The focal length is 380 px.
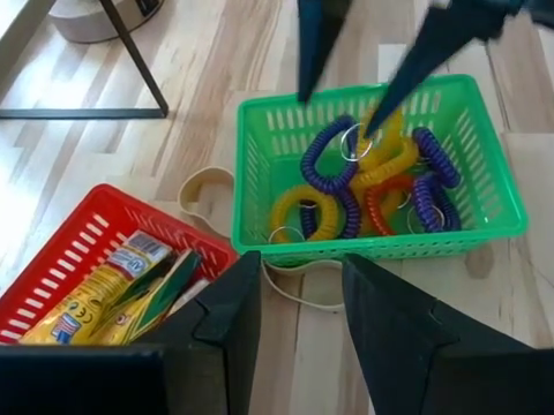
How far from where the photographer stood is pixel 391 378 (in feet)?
0.247

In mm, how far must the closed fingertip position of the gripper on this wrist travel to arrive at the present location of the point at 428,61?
124

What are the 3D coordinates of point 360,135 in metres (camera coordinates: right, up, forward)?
(0.054, 0.047, 0.244)

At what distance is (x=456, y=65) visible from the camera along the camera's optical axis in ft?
1.040

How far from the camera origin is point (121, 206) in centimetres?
24.1

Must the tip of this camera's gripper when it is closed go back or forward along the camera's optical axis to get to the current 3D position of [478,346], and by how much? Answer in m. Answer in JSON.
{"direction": "back", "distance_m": 0.051}

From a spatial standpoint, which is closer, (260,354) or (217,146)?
(260,354)

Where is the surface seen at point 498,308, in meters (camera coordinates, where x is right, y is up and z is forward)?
(0.131, -0.060, 0.221)

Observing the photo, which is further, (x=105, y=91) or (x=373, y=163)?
(x=105, y=91)

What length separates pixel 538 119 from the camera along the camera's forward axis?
27.9 centimetres

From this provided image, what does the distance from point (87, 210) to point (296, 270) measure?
14.0 cm

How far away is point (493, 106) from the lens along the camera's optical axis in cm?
29.1

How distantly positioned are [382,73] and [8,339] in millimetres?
337

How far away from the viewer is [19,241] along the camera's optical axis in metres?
0.301

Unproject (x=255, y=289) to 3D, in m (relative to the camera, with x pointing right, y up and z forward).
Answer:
(-0.005, -0.018, 0.081)

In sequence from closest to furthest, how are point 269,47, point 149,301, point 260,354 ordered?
1. point 149,301
2. point 260,354
3. point 269,47

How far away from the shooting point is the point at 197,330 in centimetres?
6.2

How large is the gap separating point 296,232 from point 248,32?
0.234 meters

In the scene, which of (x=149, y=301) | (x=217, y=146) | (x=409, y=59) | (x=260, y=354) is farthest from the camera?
(x=217, y=146)

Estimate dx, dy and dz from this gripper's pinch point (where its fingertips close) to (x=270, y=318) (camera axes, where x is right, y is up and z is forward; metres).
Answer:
(-0.012, -0.052, 0.130)

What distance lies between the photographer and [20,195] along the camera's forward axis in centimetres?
32.5

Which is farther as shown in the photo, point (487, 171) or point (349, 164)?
point (349, 164)

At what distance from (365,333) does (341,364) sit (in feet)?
0.480

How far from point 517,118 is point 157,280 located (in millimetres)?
284

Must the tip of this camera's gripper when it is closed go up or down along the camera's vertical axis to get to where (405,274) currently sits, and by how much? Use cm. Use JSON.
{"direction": "down", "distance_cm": 2.3}

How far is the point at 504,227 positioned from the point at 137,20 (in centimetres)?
41.2

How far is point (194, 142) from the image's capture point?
321 mm
